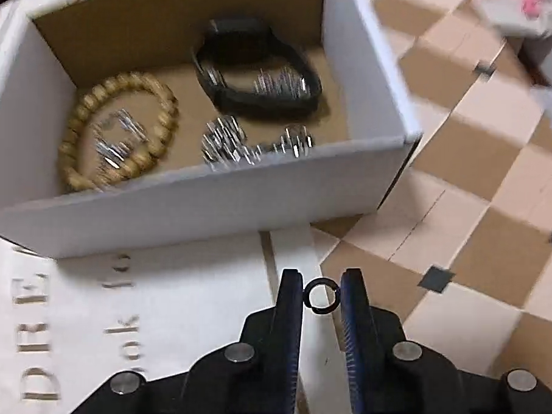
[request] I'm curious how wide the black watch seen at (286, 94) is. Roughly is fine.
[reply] Around 6 cm.
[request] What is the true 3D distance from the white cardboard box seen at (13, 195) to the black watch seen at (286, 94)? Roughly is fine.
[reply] Around 15 cm.
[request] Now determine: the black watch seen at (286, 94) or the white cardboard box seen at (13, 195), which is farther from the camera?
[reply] The black watch.
